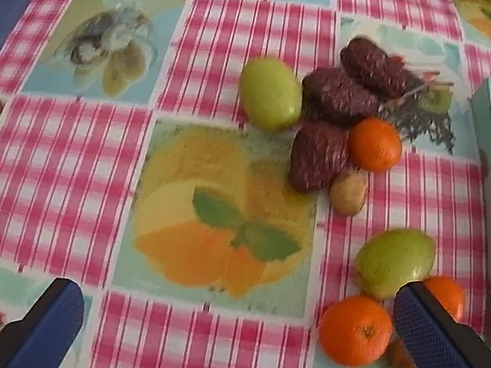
Which way should I slide the crop box to centre the green fruit seen at [396, 258], left or right?
Right
With y measured upward from the image's bottom edge, which of the orange seen at [356, 327] or the green fruit seen at [396, 258] comes first when sorting by y descending?
The green fruit
